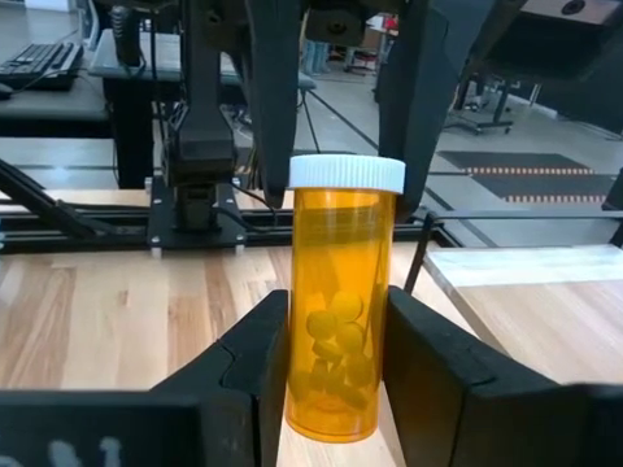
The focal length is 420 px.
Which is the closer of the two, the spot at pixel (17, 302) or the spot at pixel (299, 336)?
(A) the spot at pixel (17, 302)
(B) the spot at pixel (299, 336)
B
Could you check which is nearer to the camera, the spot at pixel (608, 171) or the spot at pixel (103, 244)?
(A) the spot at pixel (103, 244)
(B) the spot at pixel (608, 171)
A
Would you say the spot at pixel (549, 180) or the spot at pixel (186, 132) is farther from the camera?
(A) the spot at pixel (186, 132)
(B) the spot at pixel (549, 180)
B
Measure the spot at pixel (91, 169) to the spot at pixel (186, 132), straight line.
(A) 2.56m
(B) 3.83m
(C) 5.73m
A
